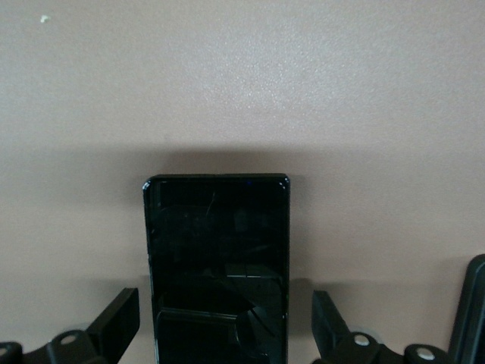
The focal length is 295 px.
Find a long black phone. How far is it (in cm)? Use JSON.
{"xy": [217, 266], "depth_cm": 14.5}
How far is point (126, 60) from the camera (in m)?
0.14
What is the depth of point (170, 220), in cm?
14.2
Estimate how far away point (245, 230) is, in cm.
14.2
